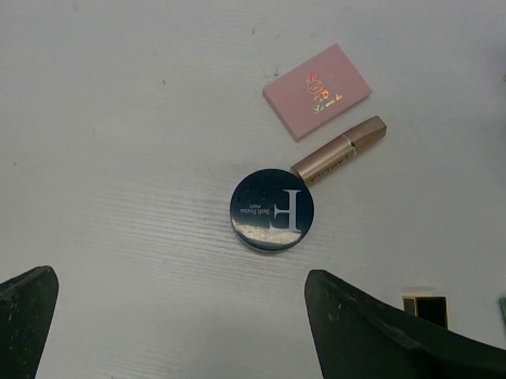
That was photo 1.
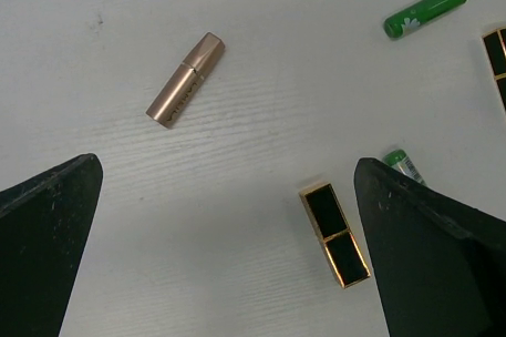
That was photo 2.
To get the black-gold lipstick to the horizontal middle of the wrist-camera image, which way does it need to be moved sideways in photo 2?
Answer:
left
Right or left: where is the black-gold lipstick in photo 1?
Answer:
right
